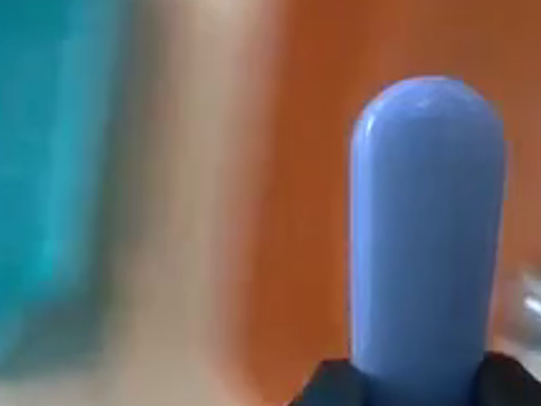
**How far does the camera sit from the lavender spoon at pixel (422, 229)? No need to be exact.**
96 mm

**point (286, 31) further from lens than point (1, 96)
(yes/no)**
no

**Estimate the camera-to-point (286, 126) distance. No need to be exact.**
243 mm

